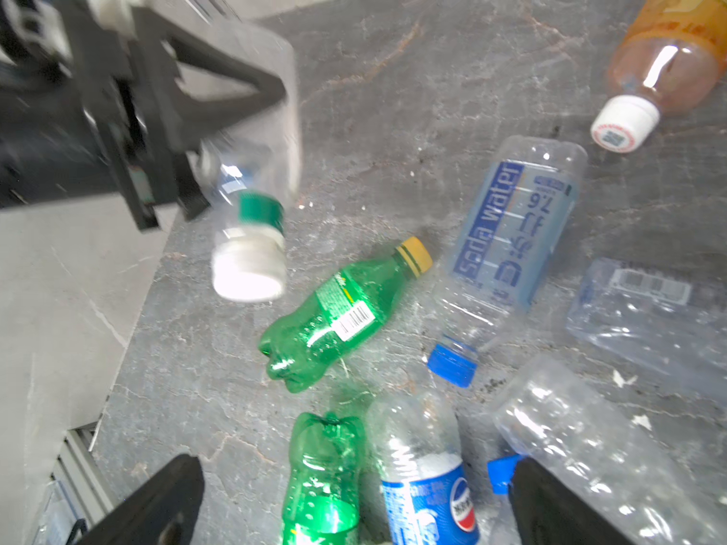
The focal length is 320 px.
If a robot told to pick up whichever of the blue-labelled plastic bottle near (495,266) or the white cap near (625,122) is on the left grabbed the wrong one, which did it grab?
the white cap

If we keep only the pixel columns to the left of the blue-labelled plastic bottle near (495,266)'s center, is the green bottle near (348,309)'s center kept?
yes

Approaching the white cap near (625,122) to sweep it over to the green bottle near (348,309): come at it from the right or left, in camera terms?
right

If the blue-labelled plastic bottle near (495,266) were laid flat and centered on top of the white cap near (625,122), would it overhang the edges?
yes

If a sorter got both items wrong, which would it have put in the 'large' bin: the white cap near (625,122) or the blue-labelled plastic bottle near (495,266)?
the white cap

